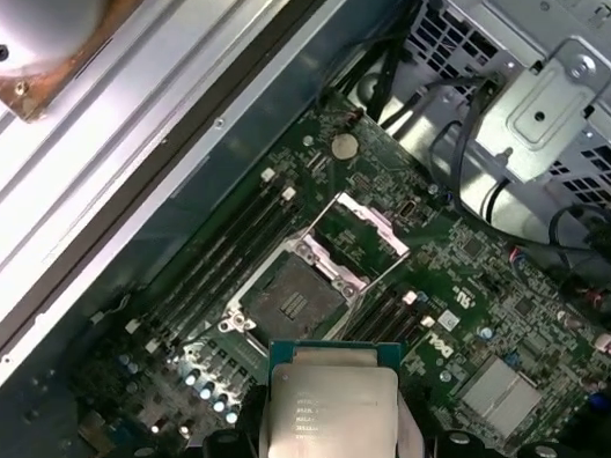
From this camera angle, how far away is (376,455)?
15.2 cm

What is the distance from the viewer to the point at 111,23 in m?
0.36

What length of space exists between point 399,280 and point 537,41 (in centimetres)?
18.3

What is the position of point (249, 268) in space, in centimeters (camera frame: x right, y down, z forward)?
(-4.2, 3.0, 34.7)

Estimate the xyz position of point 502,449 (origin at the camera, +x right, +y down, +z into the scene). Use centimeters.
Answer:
(14.9, 16.7, 34.5)

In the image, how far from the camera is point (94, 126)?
1.223 ft

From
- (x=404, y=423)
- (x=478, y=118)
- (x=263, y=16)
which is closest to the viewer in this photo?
(x=404, y=423)

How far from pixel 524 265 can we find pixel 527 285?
0.049ft

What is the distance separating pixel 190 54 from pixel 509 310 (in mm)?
324

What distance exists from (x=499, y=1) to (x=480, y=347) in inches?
9.37

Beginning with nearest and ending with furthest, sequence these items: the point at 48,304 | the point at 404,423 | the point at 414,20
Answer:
the point at 404,423
the point at 48,304
the point at 414,20

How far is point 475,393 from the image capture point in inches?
13.19

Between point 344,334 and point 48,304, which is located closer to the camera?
point 48,304

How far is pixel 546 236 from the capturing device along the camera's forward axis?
0.36 metres

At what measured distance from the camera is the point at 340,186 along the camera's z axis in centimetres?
34.8

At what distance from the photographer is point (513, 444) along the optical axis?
0.34 meters

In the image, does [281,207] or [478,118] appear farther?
[281,207]

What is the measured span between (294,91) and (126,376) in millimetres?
244

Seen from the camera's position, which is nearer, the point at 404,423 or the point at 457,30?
the point at 404,423

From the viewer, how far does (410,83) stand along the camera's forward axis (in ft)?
1.21

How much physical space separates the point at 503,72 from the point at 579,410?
255 mm

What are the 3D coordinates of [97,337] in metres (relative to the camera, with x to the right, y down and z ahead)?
(-0.152, 0.079, 0.335)

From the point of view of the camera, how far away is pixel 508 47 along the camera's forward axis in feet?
0.88
